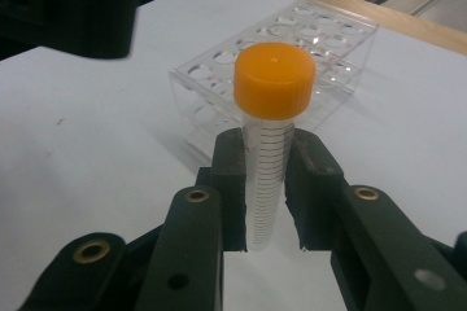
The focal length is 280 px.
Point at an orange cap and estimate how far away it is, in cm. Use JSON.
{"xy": [274, 65], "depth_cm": 6.1}
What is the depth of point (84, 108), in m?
0.281
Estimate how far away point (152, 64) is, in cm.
32.5
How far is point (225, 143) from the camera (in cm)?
9.0
